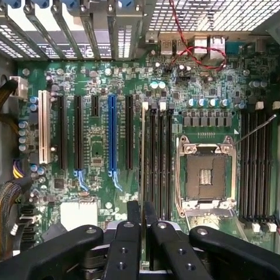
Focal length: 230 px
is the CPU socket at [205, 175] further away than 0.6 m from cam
no
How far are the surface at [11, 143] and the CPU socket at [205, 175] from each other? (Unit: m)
0.240 m
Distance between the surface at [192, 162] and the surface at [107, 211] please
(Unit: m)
0.122 m
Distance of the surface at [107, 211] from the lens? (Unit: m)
0.284 m
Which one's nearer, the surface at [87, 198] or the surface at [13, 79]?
the surface at [13, 79]
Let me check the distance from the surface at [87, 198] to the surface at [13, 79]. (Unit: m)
0.162 m
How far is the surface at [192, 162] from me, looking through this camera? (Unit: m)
0.291 m
